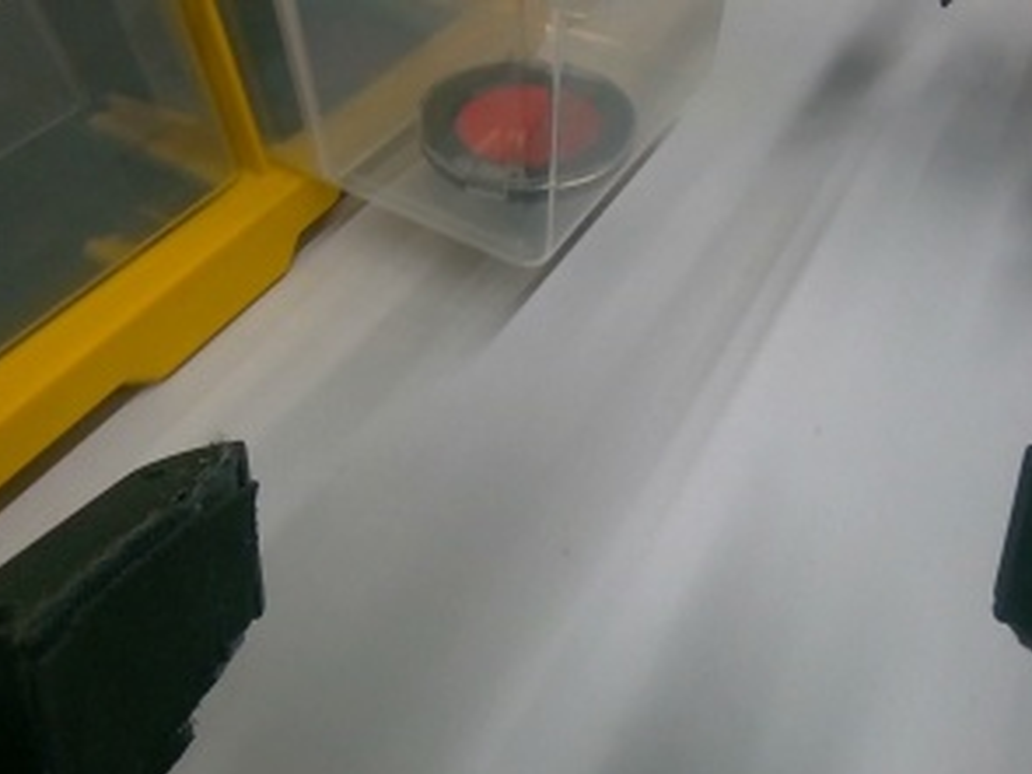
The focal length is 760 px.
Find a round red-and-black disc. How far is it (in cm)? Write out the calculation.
Pixel: (526, 131)
Endpoints: (528, 64), (528, 197)
Size in pixels = 197 - 64 = 133 px
True size ~ 3.0 cm
Depth = focal length * true size / size in pixels = 760 * 3.0 / 133 = 17.1 cm
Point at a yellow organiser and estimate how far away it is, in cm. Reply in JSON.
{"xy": [68, 211], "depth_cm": 20.2}
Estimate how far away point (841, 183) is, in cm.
25.9
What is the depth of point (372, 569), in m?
0.170
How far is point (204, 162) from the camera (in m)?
0.212
